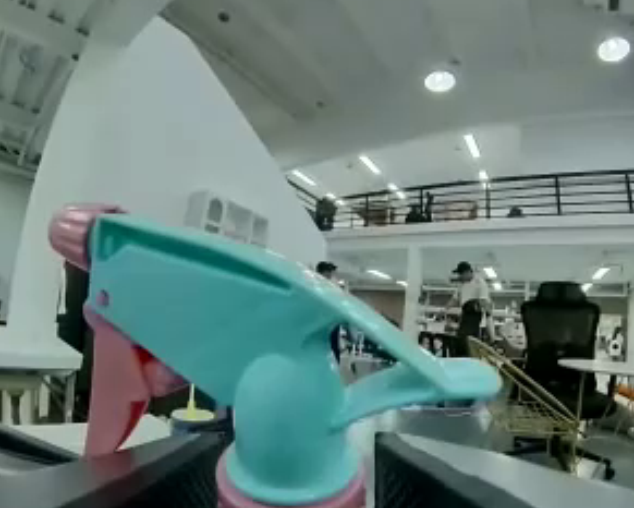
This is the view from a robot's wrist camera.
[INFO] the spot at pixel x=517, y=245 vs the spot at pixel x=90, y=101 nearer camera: The spot at pixel x=90, y=101.
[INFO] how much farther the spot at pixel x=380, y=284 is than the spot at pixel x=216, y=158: 10 ft.
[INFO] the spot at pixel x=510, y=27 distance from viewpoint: 14 ft.
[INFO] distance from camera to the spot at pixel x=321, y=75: 20 ft.
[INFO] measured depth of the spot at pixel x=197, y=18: 16 ft.
